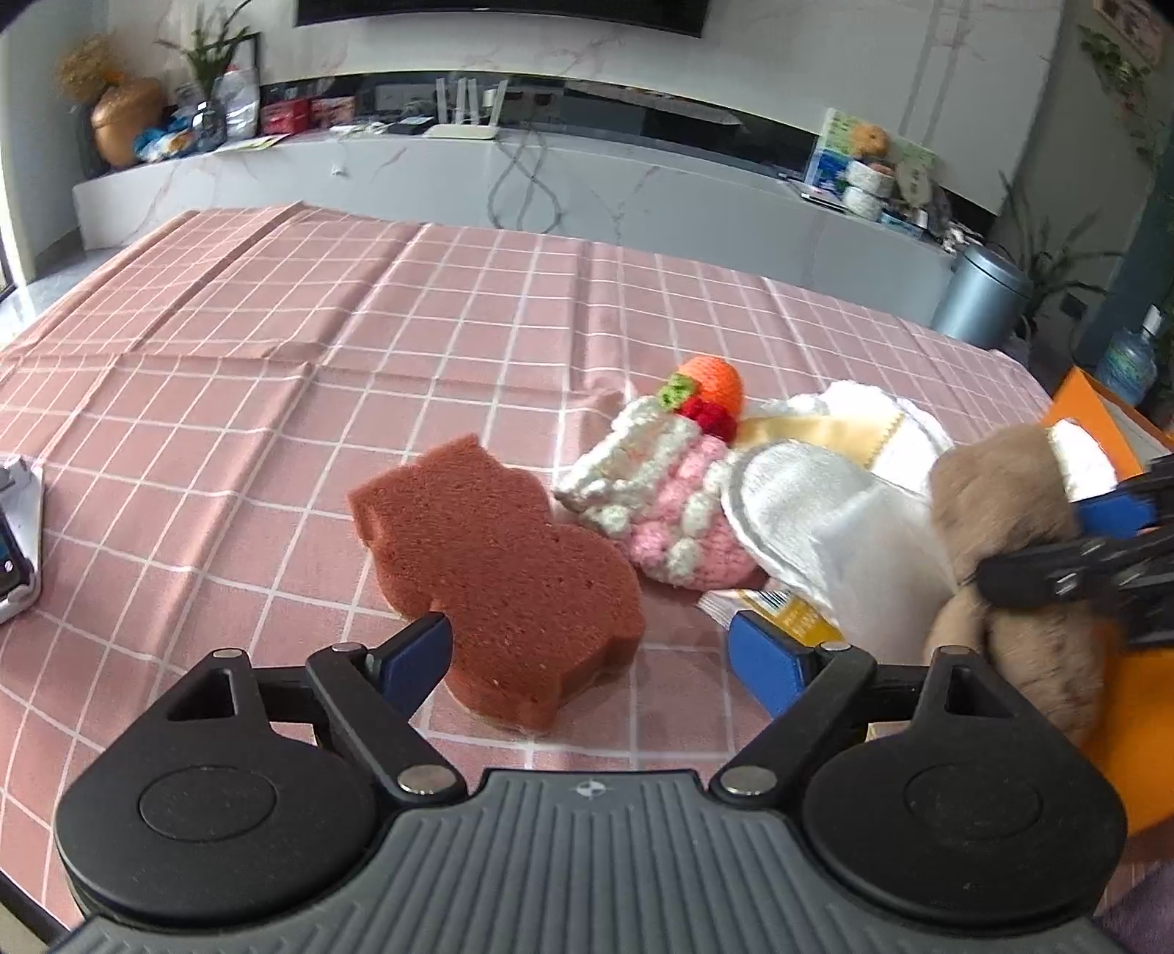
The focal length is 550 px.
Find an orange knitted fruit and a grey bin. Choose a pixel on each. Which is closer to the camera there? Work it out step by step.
Orange knitted fruit: pixel (719, 382), depth ≈ 29.2 cm
Grey bin: pixel (980, 306), depth ≈ 120.9 cm
Compare the depths: 29.2 < 120.9
Closer: orange knitted fruit
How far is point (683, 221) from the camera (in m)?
1.373
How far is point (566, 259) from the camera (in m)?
0.466
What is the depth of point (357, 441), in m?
0.274
